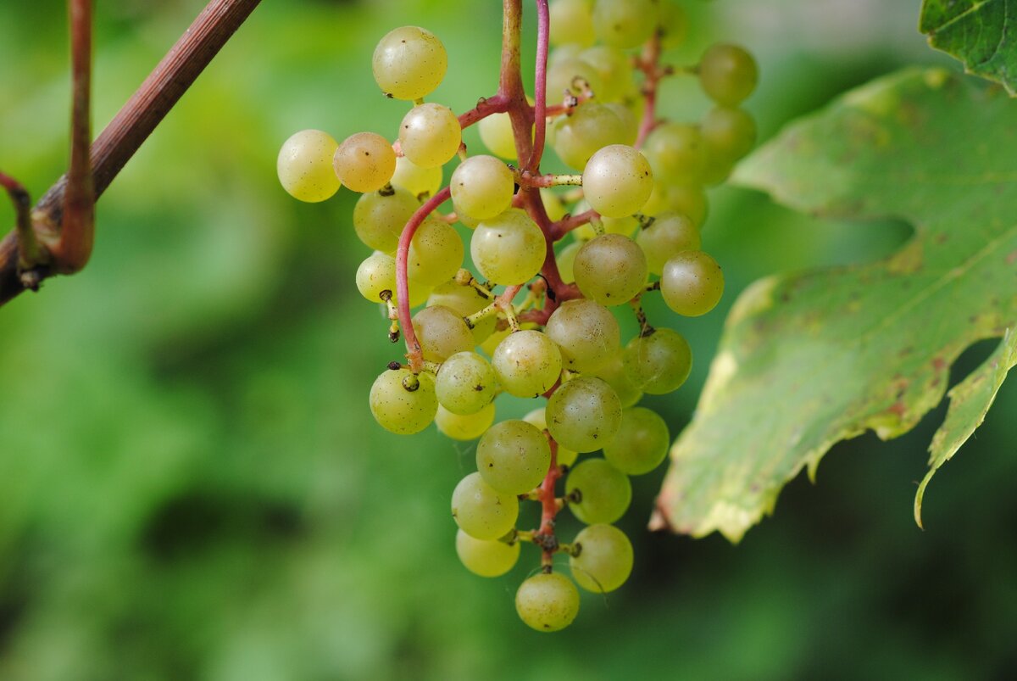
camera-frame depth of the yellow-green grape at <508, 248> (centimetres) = 26
